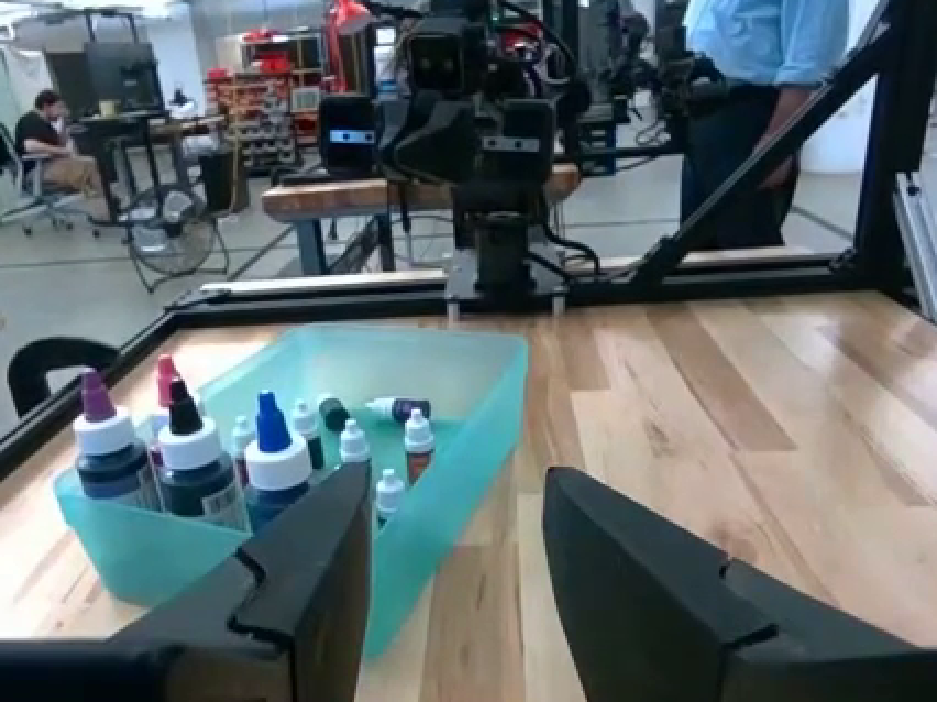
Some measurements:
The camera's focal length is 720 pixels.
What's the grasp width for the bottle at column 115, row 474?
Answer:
2.7 cm.
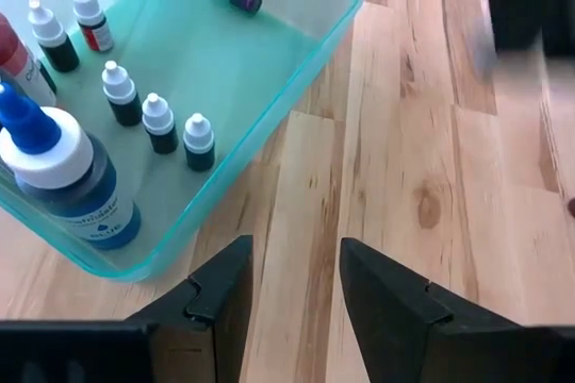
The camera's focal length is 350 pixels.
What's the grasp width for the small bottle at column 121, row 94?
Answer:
1.8 cm.
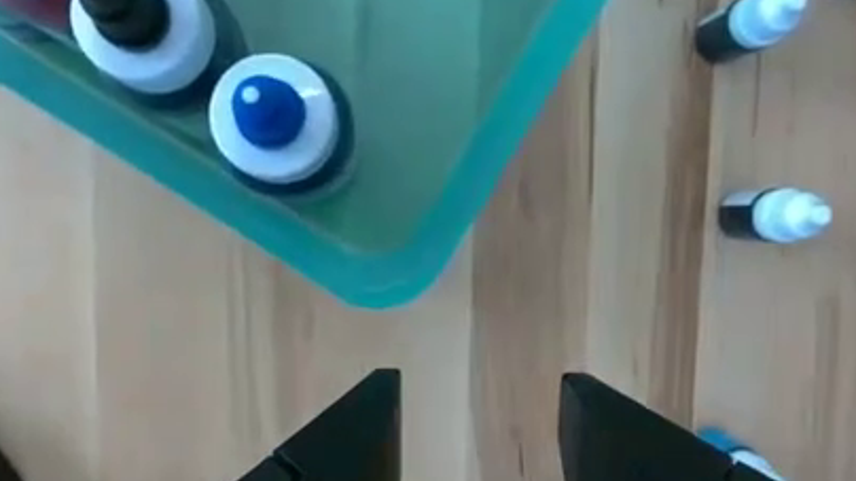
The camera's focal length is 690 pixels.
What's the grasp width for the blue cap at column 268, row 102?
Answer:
1.6 cm.
